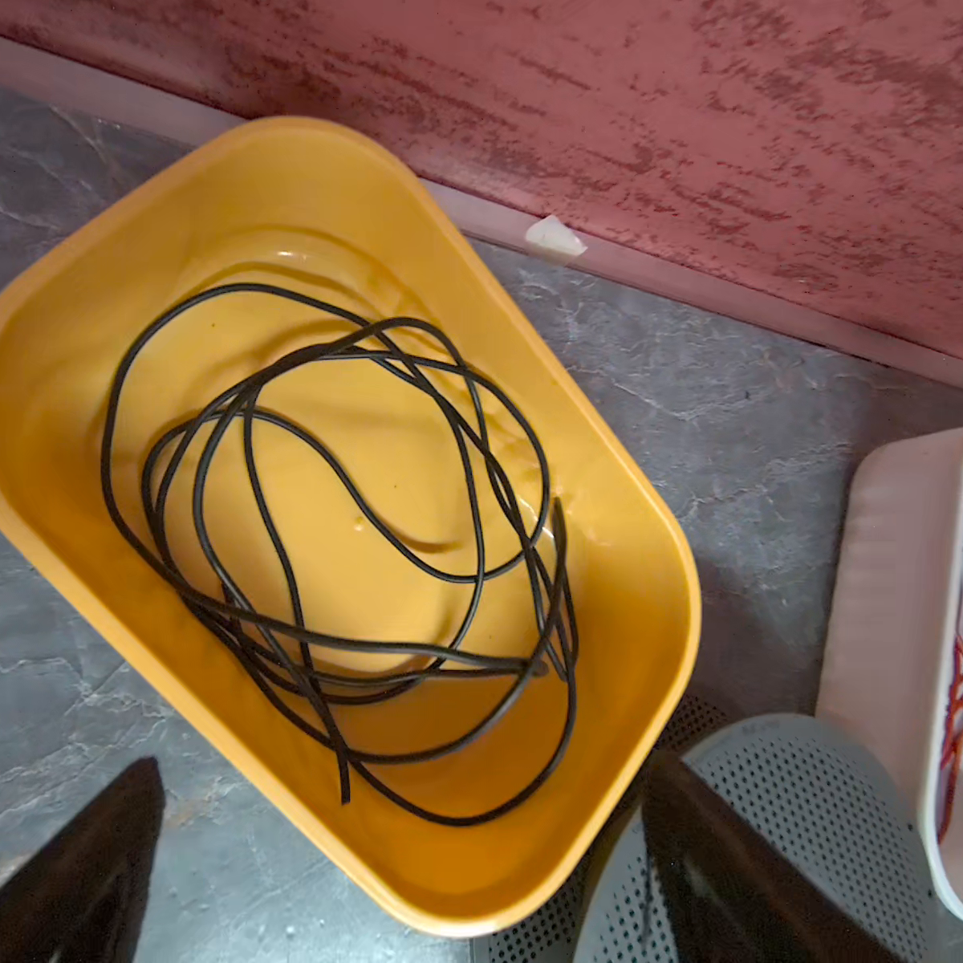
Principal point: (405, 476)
Query: Please provide the camera-relative position of the grey perforated spool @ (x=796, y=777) as an (x, y, z) triple in centimetres, using the convention x right, y down, z forward.
Result: (16.2, 11.5, 22.2)
